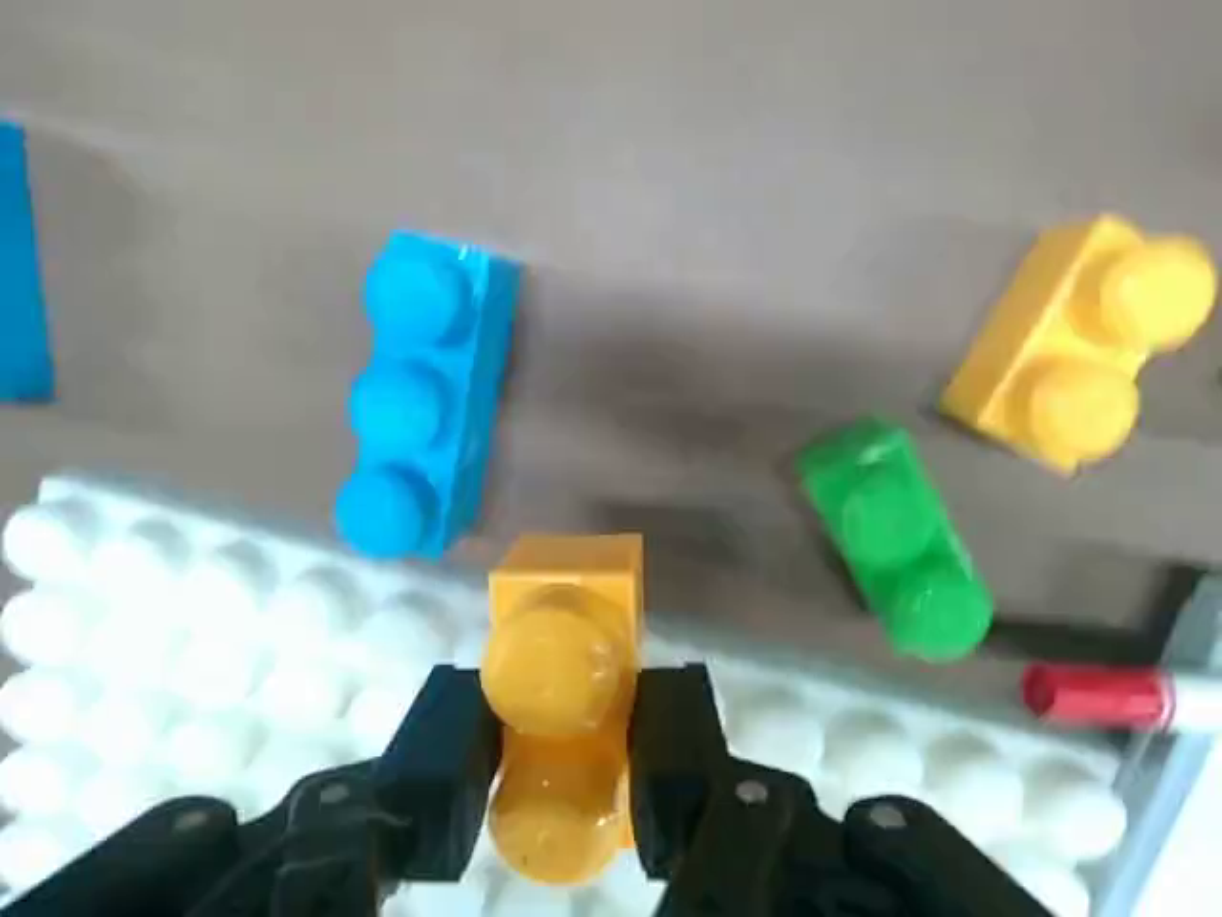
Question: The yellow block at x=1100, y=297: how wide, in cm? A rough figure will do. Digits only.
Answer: 5

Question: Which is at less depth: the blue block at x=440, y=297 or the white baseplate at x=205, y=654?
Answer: blue block

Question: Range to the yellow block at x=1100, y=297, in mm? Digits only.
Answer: 183

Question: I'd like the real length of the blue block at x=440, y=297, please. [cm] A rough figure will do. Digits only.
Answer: 9

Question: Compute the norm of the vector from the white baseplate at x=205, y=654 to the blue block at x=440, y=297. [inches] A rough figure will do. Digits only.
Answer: 6

